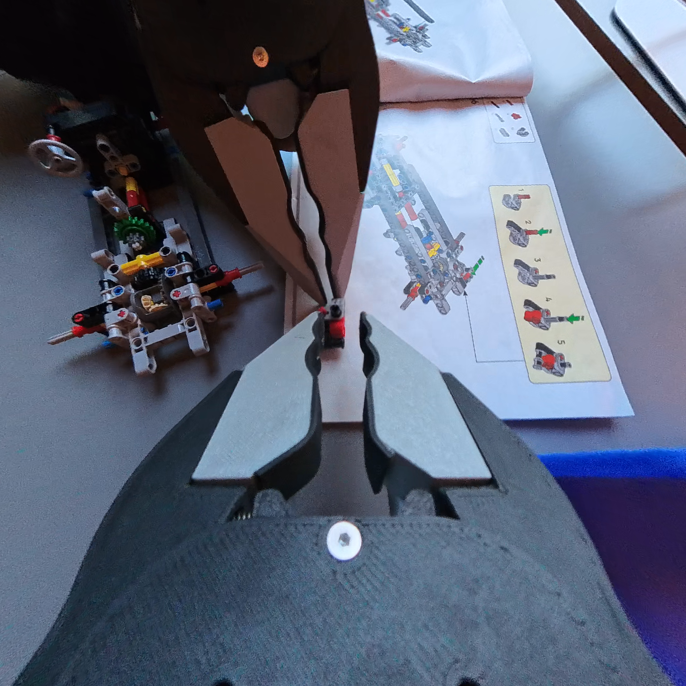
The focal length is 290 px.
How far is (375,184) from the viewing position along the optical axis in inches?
8.56

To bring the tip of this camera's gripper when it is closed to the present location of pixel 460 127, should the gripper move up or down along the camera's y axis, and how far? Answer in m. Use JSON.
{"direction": "up", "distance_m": 0.160}

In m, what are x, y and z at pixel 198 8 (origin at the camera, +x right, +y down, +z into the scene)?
(-0.051, -0.118, 0.101)

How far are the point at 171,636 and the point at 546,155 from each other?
0.316m

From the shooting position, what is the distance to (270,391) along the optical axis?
0.285 feet

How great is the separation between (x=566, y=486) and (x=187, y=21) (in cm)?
26.1

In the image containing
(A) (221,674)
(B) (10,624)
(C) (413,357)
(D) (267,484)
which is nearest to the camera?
(A) (221,674)

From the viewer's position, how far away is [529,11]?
0.279 metres

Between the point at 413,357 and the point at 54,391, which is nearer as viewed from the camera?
the point at 413,357

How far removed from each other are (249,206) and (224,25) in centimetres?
6.0

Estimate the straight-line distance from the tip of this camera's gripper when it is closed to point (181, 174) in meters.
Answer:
0.184

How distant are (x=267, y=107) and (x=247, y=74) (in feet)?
0.064

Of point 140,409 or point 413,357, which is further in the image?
point 140,409

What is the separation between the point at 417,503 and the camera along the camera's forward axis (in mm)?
58

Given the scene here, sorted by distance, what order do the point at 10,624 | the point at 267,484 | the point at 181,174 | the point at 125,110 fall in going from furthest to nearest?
the point at 181,174 > the point at 125,110 > the point at 10,624 > the point at 267,484

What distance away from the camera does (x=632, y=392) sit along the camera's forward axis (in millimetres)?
167

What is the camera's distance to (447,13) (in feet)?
0.876

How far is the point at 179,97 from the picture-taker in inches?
4.55

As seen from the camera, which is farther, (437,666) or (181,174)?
(181,174)

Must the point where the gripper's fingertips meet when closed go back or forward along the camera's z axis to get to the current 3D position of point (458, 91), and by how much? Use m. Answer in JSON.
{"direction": "forward", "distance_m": 0.079}

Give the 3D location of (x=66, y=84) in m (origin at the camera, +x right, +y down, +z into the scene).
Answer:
(-0.192, -0.180, 0.200)

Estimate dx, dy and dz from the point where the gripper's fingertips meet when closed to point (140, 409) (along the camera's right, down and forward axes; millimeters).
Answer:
(-123, 54, 22)

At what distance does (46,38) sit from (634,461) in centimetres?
35.5

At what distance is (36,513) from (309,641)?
0.209m

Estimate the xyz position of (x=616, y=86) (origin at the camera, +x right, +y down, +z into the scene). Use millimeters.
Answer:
(233, -218, 245)

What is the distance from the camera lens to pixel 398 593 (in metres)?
0.044

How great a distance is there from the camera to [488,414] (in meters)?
0.080
